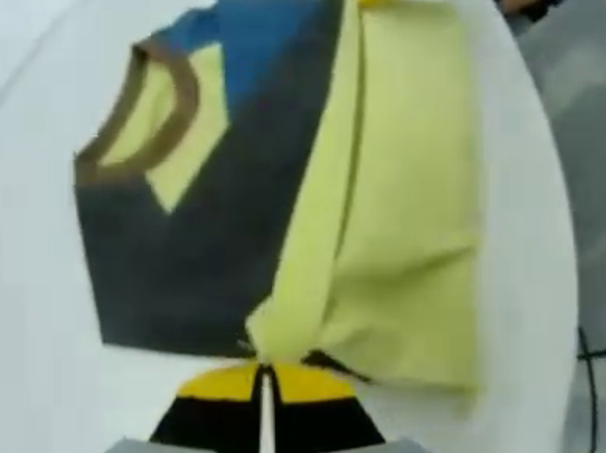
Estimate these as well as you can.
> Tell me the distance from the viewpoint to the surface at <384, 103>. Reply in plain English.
Approximately 21 cm.
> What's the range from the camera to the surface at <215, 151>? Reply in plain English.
Maybe 20 cm.
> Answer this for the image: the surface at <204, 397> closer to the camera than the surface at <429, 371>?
yep
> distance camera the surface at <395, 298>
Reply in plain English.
Close to 16 cm.
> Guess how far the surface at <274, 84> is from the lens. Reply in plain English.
Its depth is about 22 cm.
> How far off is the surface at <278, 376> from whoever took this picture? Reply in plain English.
The camera is 10 cm from the surface at <278, 376>.
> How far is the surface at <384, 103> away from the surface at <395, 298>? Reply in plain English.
Just about 13 cm.
